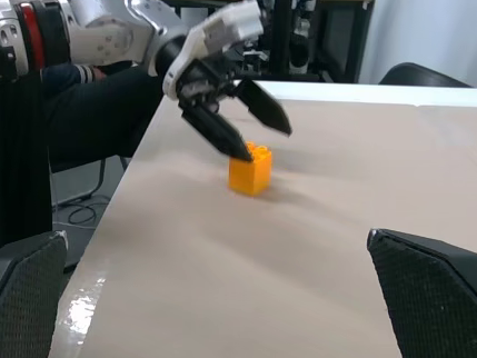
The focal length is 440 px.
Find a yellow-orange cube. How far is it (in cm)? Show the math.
Position in the image: (250, 177)
Endpoints: (250, 142), (250, 195)
Apparent size = 195 - 142 = 53 px
Actual size ≈ 5.1 cm
Depth = focal length × actual size / apparent size = 440 × 5.1 / 53 = 42.3 cm
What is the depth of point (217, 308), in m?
0.292
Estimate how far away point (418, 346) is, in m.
0.082
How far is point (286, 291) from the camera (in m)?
0.305
